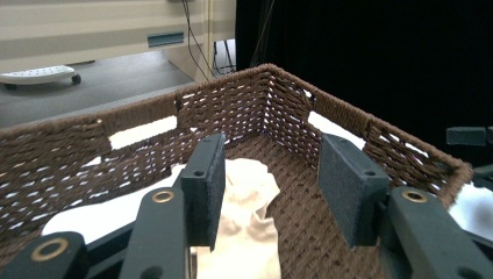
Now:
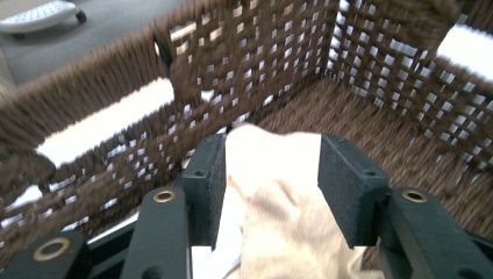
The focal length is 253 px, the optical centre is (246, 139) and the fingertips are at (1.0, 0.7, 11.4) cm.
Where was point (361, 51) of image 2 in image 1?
[278, 120]
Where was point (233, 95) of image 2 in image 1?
[206, 133]
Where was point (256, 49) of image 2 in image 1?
[221, 111]
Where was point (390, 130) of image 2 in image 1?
[293, 164]
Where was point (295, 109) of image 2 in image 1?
[242, 149]
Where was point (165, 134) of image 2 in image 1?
[168, 145]
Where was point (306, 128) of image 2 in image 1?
[247, 158]
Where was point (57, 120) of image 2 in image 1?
[125, 124]
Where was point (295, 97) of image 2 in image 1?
[243, 142]
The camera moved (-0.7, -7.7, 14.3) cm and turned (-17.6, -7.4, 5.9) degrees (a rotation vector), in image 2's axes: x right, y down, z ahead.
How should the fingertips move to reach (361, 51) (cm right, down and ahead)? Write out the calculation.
Same point in image 1: (278, 120)
Lens distortion: small
Without the rotation = (278, 120) rotated by (17.6, 7.4, -5.9) degrees = (309, 30)
Disparity in x = 309 − 361 = -52 px
Pixels from centre = 309 − 246 = 63 px
Depth = (focal length × move right − pixels from centre × move ahead) / disparity = (253 × (-0.7) − 63 × 14.3) / (-52) = (-177.1 − 900.9) / (-52) = -1078 / (-52) = 20.7 cm
Right of the camera = (x − centre x) × depth / focal length = (361 − 246) × 20.7 / 253 = 9.4 cm
Down from the camera = (y − centre y) × depth / focal length = (51 − 139) × 20.7 / 253 = -7.2 cm
From the fingertips = (right, down, depth) − fingertips = (9.4, -7.2, 20.7) − (1.0, 0.7, 11.4) = (8.4, -7.9, 9.3) cm
Between the fingers? no
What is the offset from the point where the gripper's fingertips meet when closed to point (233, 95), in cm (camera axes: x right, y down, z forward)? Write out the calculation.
Same point in image 1: (206, 133)
Lens distortion: small
Without the rotation = (206, 133) rotated by (17.6, 7.4, -5.9) degrees = (233, 55)
Disparity in y = 55 − 95 = -40 px
Pixels from centre = 55 − 139 = -84 px
Depth = (focal length × move down − pixels from centre × move ahead) / disparity = (253 × (-7.7) − (-84) × 14.3) / (-40) = (-1948.1 − (-1201.2)) / (-40) = -746.9 / (-40) = 18.7 cm
Right of the camera = (x − centre x) × depth / focal length = (233 − 246) × 18.7 / 253 = -1.0 cm
Down from the camera = (y − centre y) × depth / focal length = (95 − 139) × 18.7 / 253 = -3.3 cm
From the fingertips = (right, down, depth) − fingertips = (-1.0, -3.3, 18.7) − (1.0, 0.7, 11.4) = (-2.0, -4.0, 7.3) cm
Between the fingers? no
